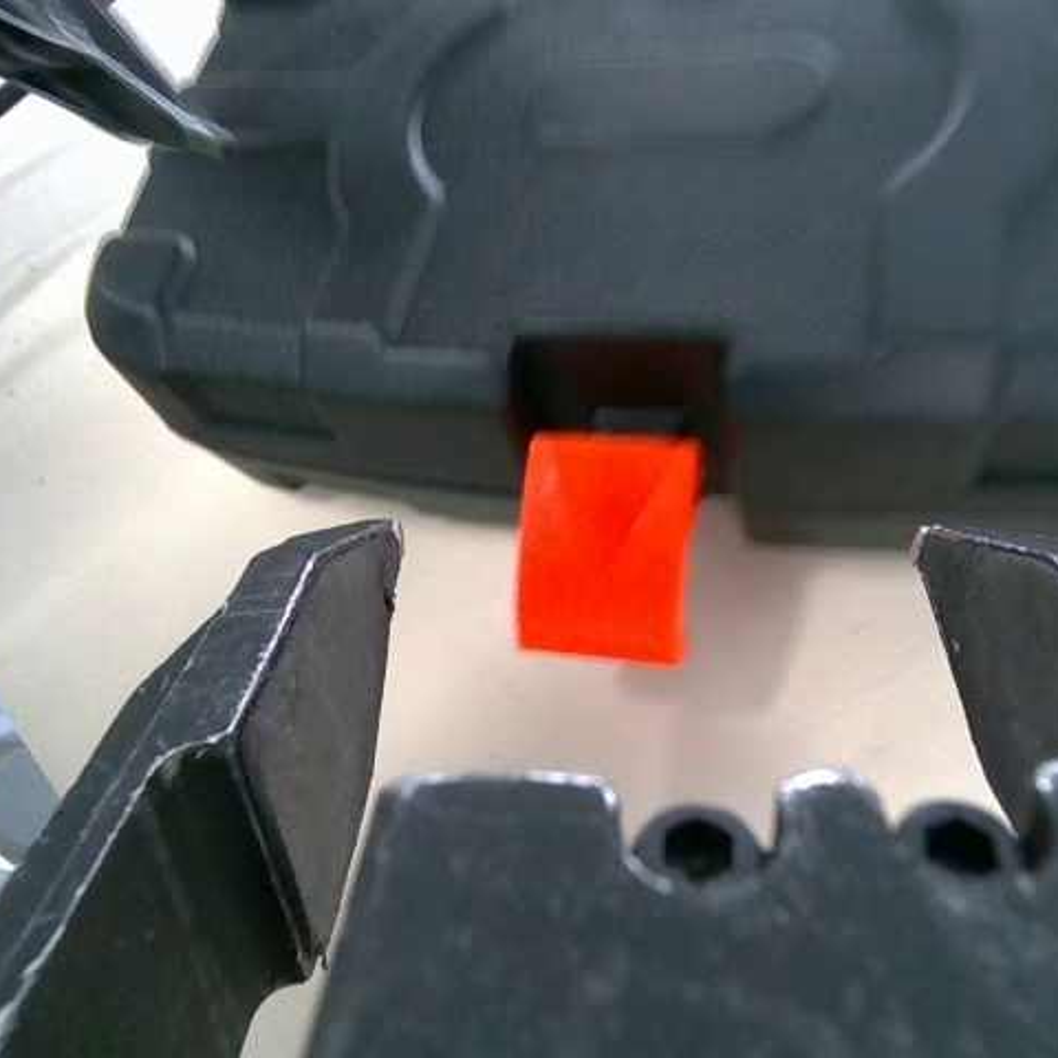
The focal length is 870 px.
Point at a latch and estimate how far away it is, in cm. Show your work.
Position in the image: (611, 538)
Edges: (595, 656), (618, 433)
Apparent span = √((618 - 595)² + (656 - 433)²) = 224 px
Real span ≈ 3.6 cm
Depth = focal length · real span / apparent span = 870 · 3.6 / 224 = 14.0 cm
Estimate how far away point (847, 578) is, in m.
0.164
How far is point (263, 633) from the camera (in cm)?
6.9
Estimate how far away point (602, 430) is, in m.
0.150
